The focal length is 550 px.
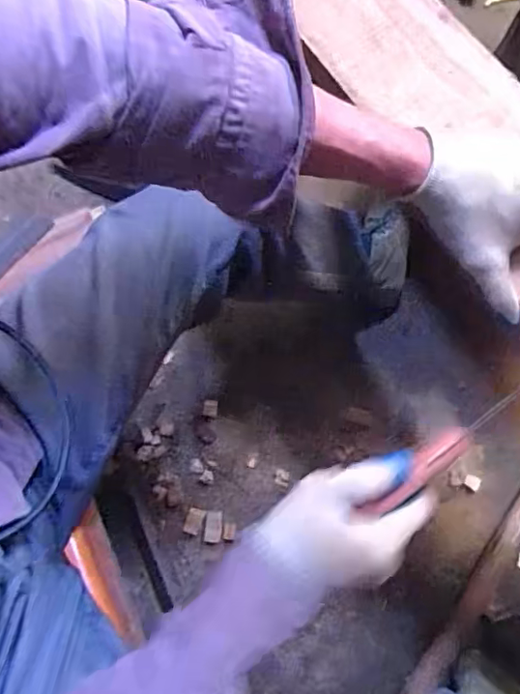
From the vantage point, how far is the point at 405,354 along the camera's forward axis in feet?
2.96

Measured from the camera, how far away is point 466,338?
0.88 meters

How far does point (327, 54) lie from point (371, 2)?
0.07 metres

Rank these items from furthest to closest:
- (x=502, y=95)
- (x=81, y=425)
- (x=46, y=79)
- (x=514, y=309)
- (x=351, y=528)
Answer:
1. (x=81, y=425)
2. (x=502, y=95)
3. (x=514, y=309)
4. (x=351, y=528)
5. (x=46, y=79)

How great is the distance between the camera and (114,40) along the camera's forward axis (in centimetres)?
29.5

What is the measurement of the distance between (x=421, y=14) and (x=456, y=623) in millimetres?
790

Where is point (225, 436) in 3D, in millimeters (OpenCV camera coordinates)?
(-50, 146, 913)

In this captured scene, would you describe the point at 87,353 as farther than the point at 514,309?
Yes

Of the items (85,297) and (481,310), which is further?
(481,310)

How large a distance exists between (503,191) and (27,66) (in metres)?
0.31

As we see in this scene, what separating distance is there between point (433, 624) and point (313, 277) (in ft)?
1.79

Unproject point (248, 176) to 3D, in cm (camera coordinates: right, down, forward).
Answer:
(-0.5, -10.7, 34.7)

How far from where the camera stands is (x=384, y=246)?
0.84m

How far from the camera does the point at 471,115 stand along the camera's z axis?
452mm

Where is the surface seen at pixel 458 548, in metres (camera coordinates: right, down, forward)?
(0.317, 0.320, 0.838)

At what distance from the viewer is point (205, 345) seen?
3.115 ft

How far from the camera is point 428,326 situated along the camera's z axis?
900 mm

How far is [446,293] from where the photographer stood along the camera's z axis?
2.919 ft

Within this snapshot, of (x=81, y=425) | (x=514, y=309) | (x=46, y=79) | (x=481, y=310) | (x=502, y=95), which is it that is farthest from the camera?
(x=481, y=310)

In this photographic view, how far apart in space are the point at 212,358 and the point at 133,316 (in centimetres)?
39.9

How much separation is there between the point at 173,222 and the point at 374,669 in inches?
26.47

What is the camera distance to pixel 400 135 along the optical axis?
38.0 centimetres

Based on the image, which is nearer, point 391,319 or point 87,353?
point 87,353
